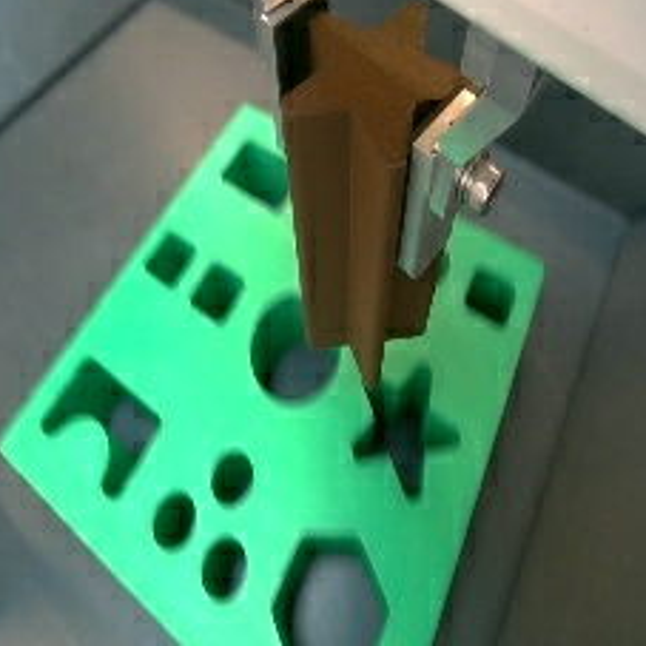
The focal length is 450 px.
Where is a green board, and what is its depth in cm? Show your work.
Position in the image: (231, 476)
Endpoints: (96, 311), (471, 509)
Apparent size = sqrt((471 - 96)**2 + (509 - 311)**2) = 424 px
True size ~ 22.9 cm
Distance = focal length * true size / apparent size = 450 * 22.9 / 424 = 24.3 cm
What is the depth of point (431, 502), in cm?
21.7
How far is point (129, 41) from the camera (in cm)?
46.1
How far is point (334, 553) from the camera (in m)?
0.245
